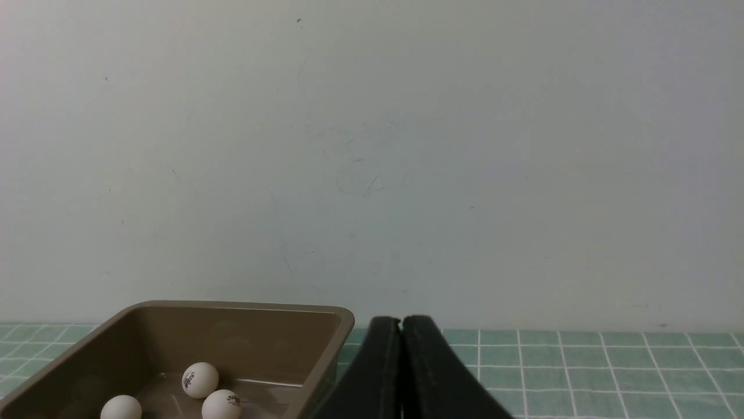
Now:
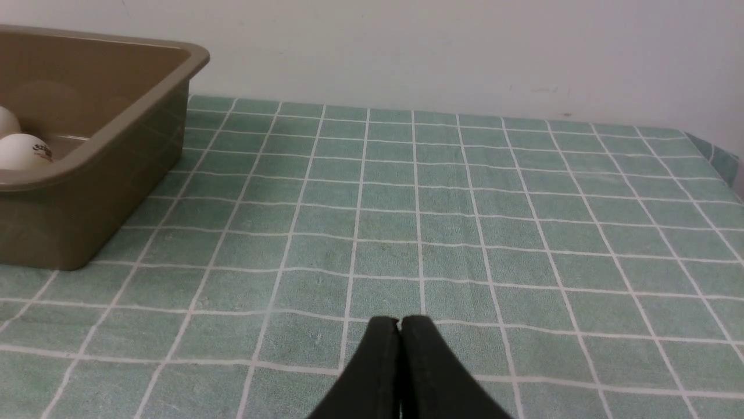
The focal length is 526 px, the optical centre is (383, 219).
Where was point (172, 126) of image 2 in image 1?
[328, 377]
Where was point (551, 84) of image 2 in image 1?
[641, 302]
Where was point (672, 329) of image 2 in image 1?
out of view
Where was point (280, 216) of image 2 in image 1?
out of view
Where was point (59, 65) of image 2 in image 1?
[247, 329]
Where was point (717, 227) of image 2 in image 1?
out of view
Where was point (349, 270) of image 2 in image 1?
out of view
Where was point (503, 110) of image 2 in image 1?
[600, 325]
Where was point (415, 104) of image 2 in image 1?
[519, 324]
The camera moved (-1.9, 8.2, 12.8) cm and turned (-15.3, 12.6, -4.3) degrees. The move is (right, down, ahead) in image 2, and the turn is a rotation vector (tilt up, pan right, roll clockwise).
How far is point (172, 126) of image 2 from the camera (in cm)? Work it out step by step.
Match in image 1: (328, 377)
Lens distortion: small
With the camera's turn undone = (328, 377) rotated by (15.3, -12.6, 4.3) degrees = (204, 227)
Disparity in y = 227 − 126 = 101 px
Pixels from centre = 227 − 219 = 8 px
Depth = (focal length × move down − pixels from centre × move ahead) / disparity = (526 × 8.2 − 8 × 12.8) / 101 = (4313.2 − 102.4) / 101 = 4210.8 / 101 = 41.7 cm
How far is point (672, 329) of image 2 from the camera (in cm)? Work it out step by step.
Match in image 1: out of view, so can't triangulate
Depth ≈ 33.6 cm
